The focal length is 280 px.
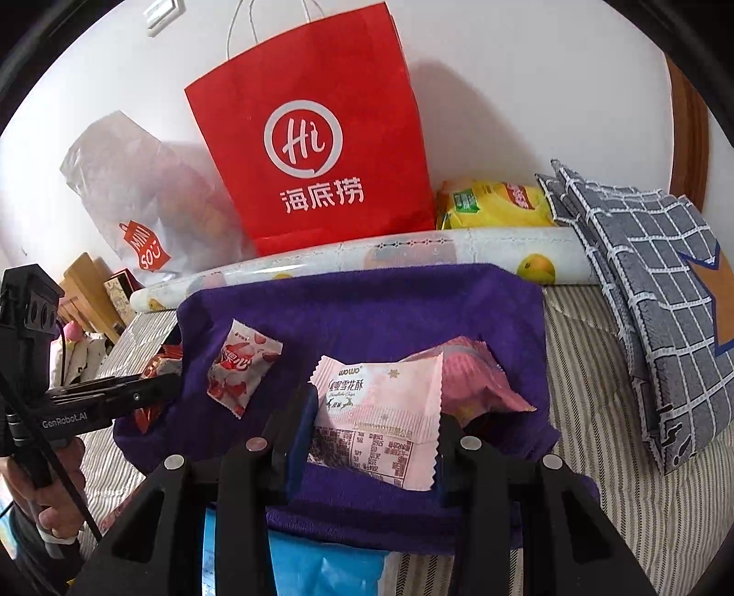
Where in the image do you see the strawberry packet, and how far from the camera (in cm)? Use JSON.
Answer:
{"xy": [241, 369], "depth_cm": 21.5}

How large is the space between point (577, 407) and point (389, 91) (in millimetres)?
286

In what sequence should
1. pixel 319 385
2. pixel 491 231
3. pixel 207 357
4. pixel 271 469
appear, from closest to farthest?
pixel 271 469, pixel 319 385, pixel 491 231, pixel 207 357

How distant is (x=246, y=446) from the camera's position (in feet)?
0.247

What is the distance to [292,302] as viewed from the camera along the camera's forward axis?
27.6cm

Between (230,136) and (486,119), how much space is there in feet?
1.013

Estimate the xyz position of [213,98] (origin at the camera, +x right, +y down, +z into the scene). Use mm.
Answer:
(-155, -229, 195)

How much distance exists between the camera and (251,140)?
0.770 ft

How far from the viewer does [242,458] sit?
0.070 metres

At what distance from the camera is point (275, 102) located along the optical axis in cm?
20.2

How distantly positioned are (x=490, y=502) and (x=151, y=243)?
0.444 m

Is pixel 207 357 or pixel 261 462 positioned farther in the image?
pixel 207 357

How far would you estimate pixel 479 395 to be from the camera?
0.129 m

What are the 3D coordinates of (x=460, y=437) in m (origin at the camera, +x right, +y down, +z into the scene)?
(0.031, 0.037, 0.079)

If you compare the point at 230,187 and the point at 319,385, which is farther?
the point at 230,187

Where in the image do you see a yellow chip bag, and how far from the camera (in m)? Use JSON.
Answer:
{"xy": [495, 204], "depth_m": 0.271}

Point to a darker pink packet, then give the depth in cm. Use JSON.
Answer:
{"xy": [477, 376], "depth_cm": 13.4}

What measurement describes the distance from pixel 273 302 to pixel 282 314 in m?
0.017

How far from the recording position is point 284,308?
0.279m

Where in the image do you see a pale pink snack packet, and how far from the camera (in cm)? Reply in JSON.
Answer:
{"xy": [380, 412], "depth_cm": 9.2}

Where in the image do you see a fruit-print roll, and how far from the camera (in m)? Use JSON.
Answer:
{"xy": [413, 256], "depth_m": 0.243}

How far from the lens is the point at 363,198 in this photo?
0.266 meters

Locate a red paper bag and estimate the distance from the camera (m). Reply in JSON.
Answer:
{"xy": [316, 137], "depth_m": 0.226}
